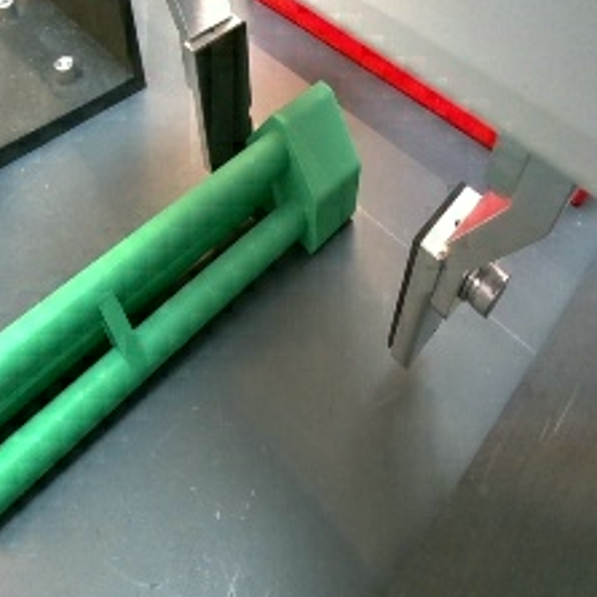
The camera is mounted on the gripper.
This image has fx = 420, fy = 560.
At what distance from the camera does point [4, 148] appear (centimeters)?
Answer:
About 18 centimeters
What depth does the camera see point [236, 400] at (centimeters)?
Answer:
About 13 centimeters
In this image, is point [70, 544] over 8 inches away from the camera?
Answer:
No
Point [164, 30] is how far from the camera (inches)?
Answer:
About 10 inches
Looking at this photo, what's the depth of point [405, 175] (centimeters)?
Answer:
About 19 centimeters
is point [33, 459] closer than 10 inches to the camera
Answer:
Yes
